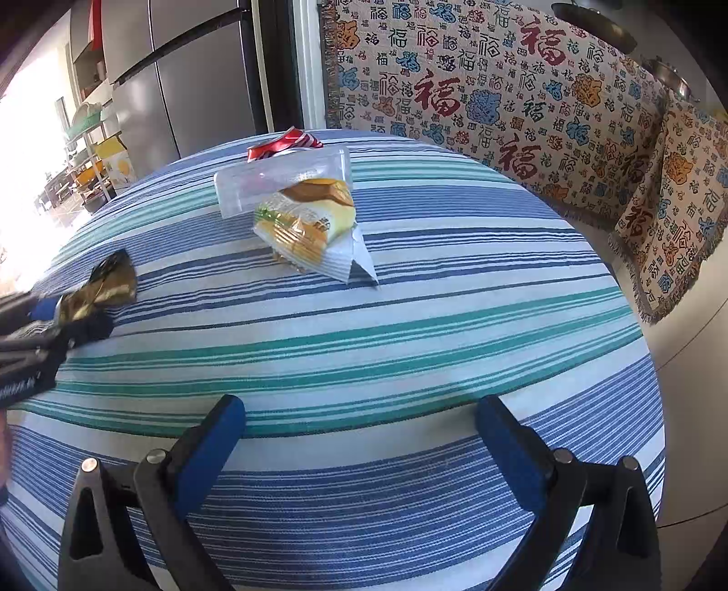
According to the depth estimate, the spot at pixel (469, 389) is 11.9 cm from the camera.
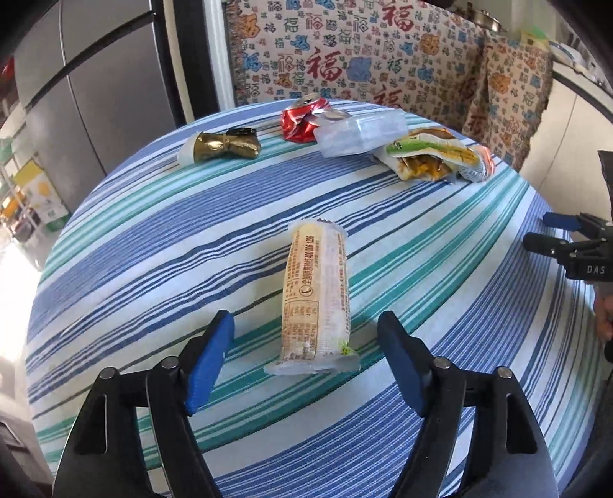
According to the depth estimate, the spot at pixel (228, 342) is 10.7 cm from the camera.
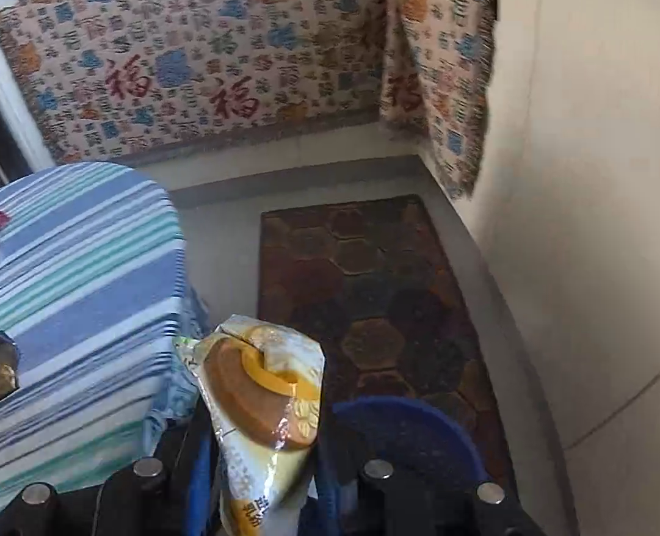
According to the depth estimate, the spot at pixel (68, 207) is 39.7 cm from the camera.
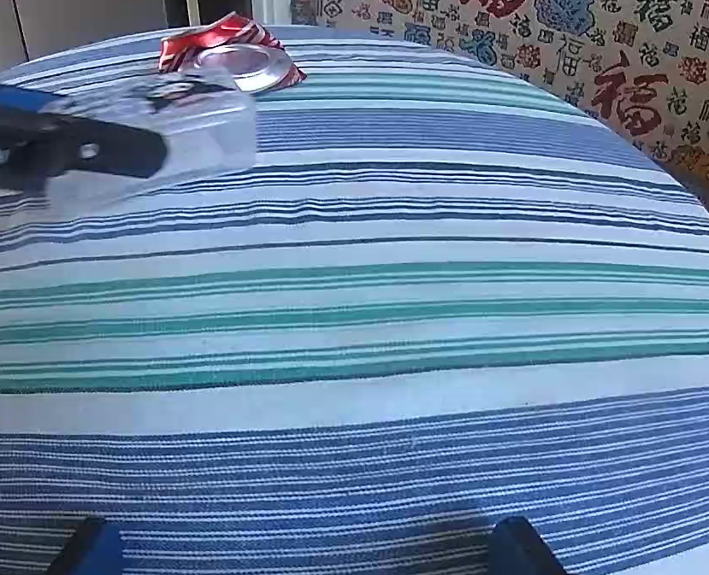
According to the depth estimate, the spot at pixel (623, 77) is 69.8 cm from the camera.
